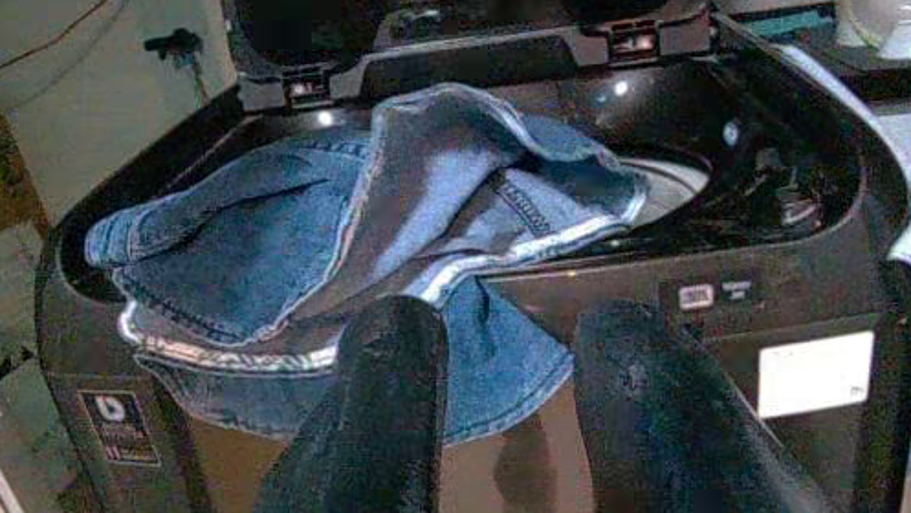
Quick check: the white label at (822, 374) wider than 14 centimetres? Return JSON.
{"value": false}
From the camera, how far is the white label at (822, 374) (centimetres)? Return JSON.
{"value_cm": 39.8}
